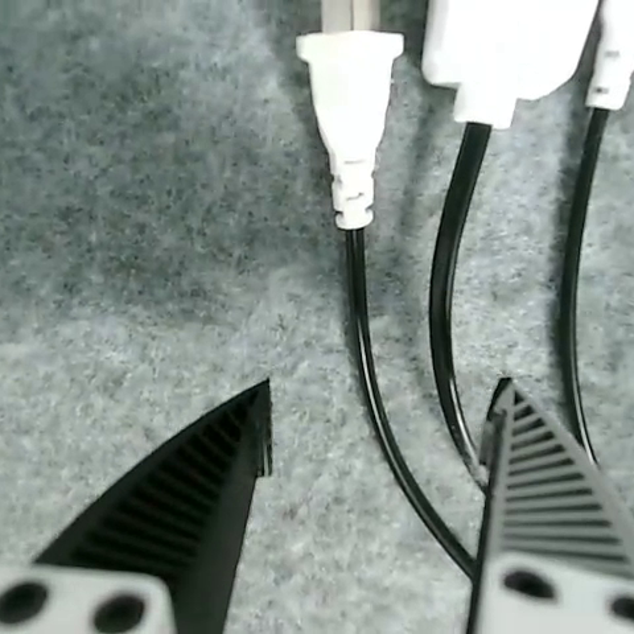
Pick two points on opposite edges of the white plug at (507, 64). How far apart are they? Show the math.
Actual size ≈ 2.9 cm
Edges: (423, 64), (577, 64)
Apparent size = 577 − 423 = 154 px
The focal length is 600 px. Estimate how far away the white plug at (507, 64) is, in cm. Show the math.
Distance = focal length × actual size / apparent size = 600 × 2.9 / 154 = 11.3 cm
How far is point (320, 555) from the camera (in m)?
0.16
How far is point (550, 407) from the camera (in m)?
0.15
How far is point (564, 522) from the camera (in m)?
0.09
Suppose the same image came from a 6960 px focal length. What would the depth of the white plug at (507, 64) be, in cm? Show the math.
Distance = focal length × actual size / apparent size = 6960 × 2.9 / 154 = 131.1 cm
